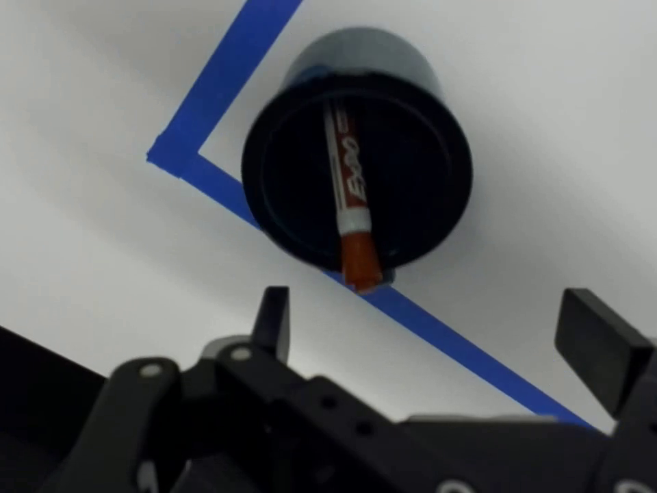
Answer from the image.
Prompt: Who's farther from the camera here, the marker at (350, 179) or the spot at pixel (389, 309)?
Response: spot at pixel (389, 309)

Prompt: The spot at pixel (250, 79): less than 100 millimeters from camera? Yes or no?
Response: no

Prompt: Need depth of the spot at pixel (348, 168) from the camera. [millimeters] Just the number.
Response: 245

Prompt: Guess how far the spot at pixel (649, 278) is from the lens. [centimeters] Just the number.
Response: 36

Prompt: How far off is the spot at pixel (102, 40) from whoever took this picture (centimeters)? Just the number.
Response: 28

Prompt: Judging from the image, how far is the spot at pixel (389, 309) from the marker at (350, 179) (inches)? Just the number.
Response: 7

